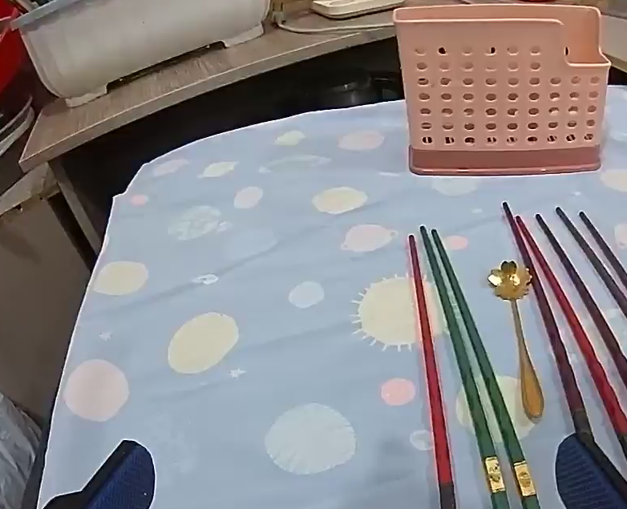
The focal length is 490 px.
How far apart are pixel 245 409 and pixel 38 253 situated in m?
0.599

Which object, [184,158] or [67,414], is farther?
[184,158]

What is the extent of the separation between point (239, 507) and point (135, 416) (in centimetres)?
9.8

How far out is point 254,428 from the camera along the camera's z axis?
267mm

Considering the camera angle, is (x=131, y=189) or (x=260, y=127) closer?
(x=131, y=189)

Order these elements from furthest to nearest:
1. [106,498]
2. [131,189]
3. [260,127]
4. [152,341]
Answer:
[260,127]
[131,189]
[152,341]
[106,498]

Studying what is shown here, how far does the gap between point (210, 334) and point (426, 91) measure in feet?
0.861

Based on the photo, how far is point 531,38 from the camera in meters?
0.339

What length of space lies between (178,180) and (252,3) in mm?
352

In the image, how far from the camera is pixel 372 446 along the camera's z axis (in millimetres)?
244

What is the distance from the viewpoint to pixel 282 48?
0.663m

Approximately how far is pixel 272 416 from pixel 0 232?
0.627 metres

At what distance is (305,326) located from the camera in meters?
0.322

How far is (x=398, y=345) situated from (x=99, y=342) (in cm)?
21.6

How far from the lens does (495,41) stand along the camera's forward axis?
1.143 ft

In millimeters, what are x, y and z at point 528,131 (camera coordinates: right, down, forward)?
(185, -111, 393)

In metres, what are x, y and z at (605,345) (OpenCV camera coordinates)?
(0.176, 0.052, 0.257)

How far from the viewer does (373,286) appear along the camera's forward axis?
13.34 inches

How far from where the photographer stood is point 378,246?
1.219ft

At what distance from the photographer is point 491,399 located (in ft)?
0.814

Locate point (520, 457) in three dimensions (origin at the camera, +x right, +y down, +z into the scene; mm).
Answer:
(102, 100, 214)

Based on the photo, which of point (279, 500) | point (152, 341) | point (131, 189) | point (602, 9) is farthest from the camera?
point (602, 9)
